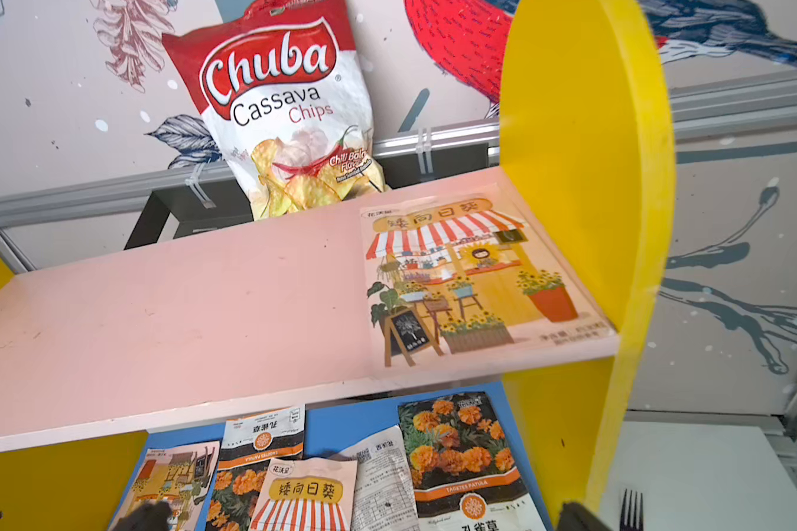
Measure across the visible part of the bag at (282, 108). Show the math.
Physical span ≈ 15.8 cm
Edges: (212, 136), (362, 77)
Span in the image = √((362 - 212)² + (136 - 77)²) = 161 px
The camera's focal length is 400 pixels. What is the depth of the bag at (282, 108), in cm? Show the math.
Distance = focal length · physical span / span in the image = 400 · 15.8 / 161 = 39.3 cm
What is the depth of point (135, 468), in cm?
52.6
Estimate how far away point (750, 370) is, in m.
0.55
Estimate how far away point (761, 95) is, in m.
0.32
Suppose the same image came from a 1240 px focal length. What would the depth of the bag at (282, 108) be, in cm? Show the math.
Distance = focal length · physical span / span in the image = 1240 · 15.8 / 161 = 121.7 cm
